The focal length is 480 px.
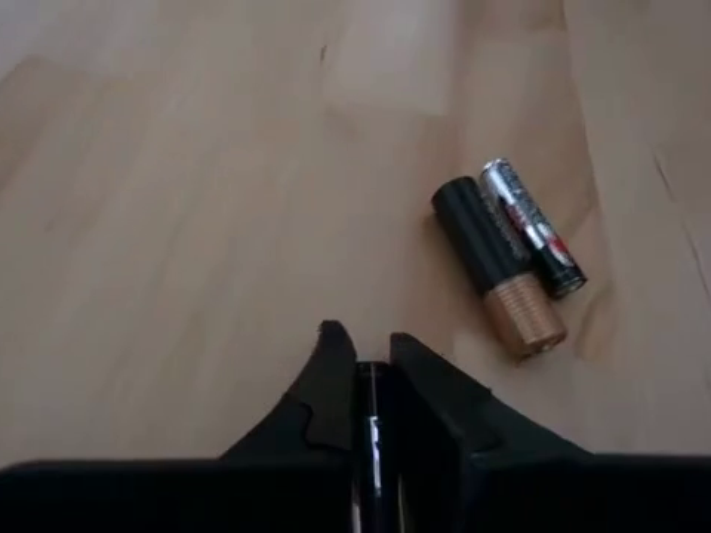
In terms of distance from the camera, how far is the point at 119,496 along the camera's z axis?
0.034 m

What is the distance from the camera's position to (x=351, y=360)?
0.089 meters

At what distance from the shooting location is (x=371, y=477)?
87 millimetres

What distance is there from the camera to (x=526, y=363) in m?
0.101

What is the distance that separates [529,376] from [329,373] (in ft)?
0.143

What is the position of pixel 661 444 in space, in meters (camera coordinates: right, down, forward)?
(0.062, 0.036, 0.101)

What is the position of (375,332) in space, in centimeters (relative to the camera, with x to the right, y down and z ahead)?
(0.4, 1.4, 9.9)

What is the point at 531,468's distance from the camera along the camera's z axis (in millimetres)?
46

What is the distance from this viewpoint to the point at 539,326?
99 mm

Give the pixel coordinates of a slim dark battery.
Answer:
(369,430)

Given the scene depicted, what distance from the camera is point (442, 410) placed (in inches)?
2.76

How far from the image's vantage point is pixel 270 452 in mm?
57
